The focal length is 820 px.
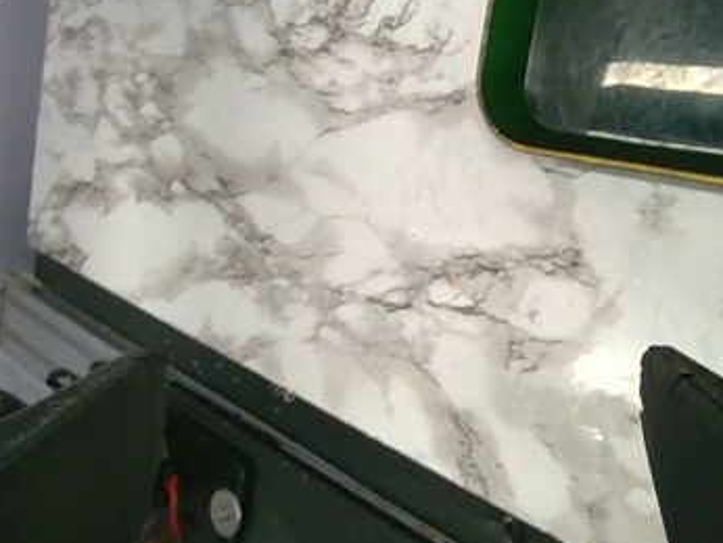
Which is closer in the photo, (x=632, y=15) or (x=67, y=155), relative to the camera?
(x=632, y=15)

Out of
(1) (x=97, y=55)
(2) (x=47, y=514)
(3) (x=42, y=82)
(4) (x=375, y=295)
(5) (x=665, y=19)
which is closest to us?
(2) (x=47, y=514)

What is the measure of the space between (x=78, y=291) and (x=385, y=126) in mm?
357

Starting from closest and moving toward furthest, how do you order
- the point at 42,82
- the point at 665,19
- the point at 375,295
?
the point at 665,19 → the point at 375,295 → the point at 42,82

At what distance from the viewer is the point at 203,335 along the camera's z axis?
0.524 m

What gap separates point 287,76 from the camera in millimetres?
461

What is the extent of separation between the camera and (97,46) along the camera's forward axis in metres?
0.628

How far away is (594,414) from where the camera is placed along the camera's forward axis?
1.050 feet

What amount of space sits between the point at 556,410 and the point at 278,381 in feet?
0.608

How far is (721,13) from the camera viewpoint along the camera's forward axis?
0.275 meters

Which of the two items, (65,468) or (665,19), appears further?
(665,19)

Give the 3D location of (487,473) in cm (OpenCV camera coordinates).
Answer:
(5.6, 8.9, 35.9)

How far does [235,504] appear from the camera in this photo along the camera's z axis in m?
0.488

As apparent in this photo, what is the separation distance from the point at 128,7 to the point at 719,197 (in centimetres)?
45.6

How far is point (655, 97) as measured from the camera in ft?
0.966

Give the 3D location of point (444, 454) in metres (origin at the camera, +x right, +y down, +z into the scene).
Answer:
(0.038, 0.084, 0.378)

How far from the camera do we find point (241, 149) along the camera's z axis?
1.620ft

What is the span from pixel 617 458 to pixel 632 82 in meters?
0.145

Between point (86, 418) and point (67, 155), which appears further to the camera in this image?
point (67, 155)

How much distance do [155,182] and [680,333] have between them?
38.3 centimetres

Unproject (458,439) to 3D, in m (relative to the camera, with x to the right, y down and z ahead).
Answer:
(0.044, 0.076, 0.371)

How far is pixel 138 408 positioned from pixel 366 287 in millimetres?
281

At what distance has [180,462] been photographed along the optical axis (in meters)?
0.533
